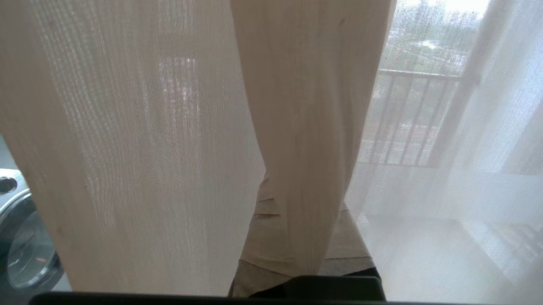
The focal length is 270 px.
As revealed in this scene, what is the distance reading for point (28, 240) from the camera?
1056mm

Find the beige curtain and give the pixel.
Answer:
[305, 148]
